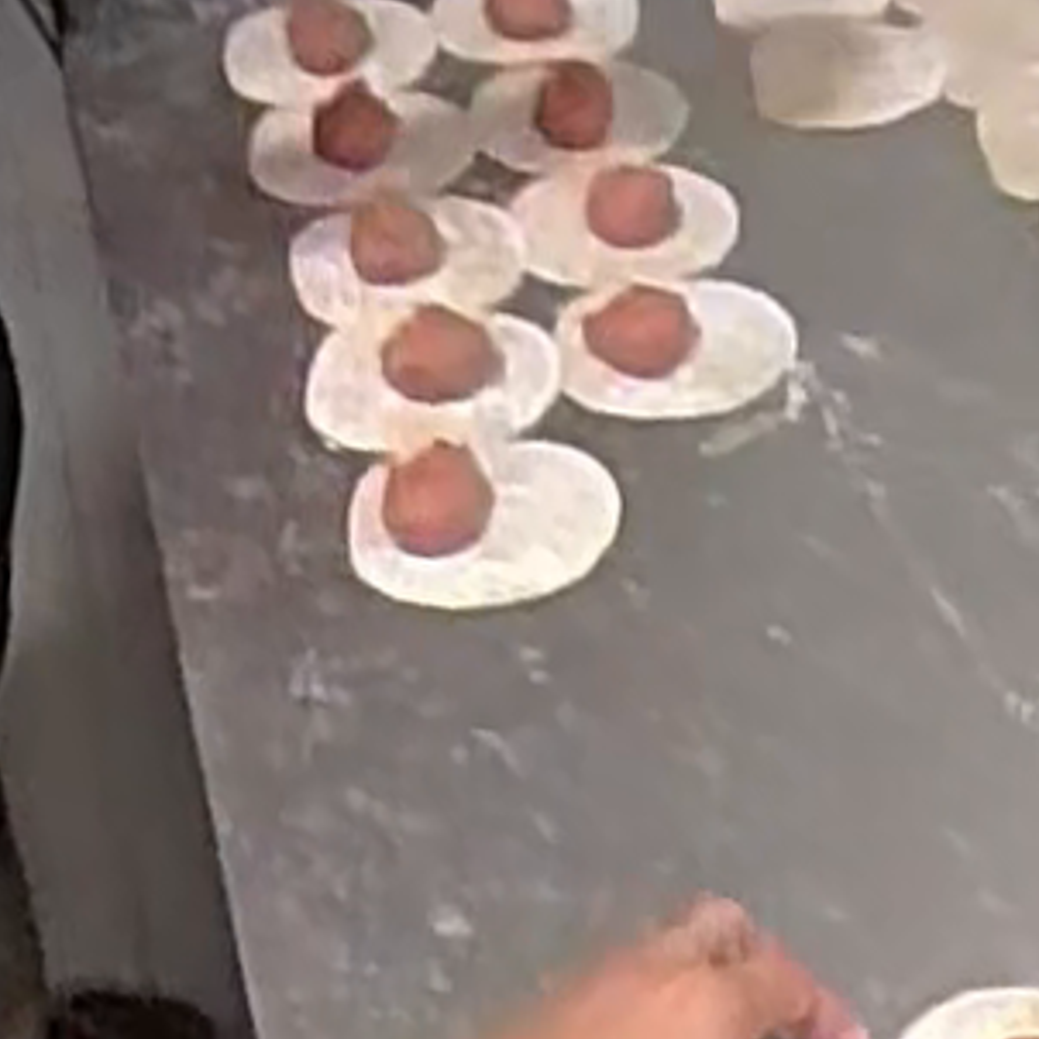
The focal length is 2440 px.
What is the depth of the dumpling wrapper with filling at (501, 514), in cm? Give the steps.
Edges: (347, 531), (622, 521)
True size ≈ 8.9 cm
Size in the image = √((622 - 347)² + (531 - 521)²) = 275 px
Depth = focal length · true size / size in the image = 2440 · 8.9 / 275 = 79.0 cm
